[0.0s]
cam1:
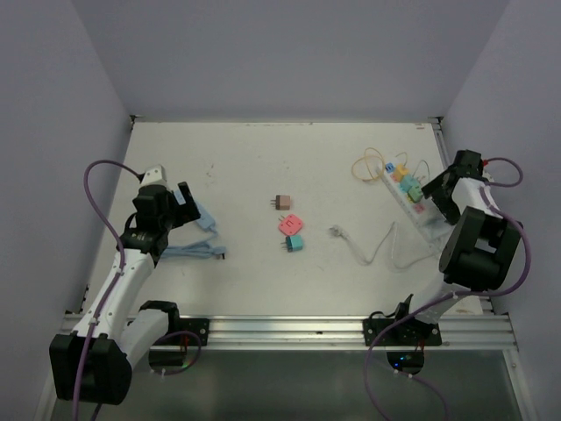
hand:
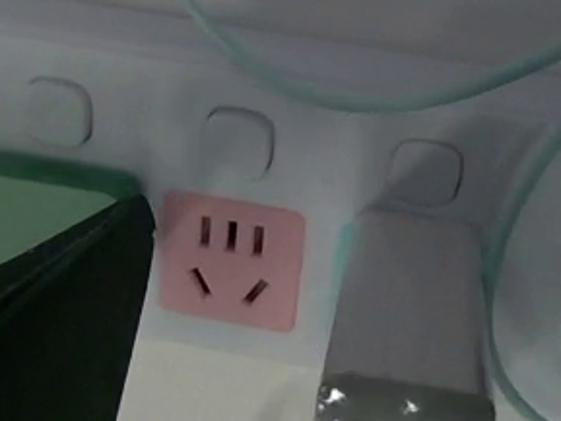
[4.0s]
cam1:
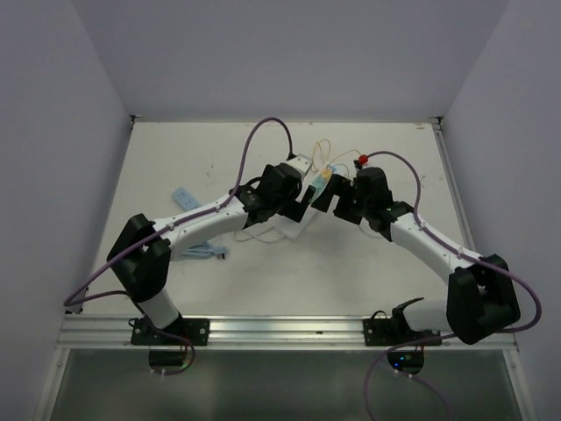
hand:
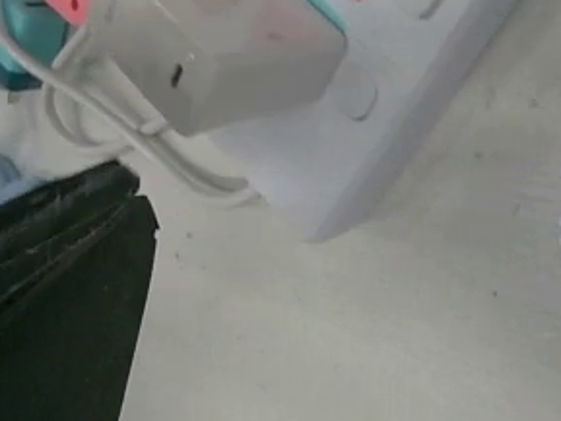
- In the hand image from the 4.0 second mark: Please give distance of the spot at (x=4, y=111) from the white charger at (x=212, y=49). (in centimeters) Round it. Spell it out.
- twenty-eight centimetres
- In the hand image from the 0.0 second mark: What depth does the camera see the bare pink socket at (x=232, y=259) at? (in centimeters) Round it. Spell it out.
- eighteen centimetres
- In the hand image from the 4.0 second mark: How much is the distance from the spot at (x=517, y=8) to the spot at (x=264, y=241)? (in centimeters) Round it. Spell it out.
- fifteen centimetres
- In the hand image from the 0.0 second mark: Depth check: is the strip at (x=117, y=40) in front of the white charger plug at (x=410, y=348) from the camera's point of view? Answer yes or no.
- no
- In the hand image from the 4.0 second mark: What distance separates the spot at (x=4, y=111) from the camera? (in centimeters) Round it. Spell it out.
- forty-five centimetres
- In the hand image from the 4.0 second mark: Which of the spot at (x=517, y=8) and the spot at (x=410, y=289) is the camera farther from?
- the spot at (x=410, y=289)
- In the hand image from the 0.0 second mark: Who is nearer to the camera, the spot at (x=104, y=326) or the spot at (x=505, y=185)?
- the spot at (x=104, y=326)
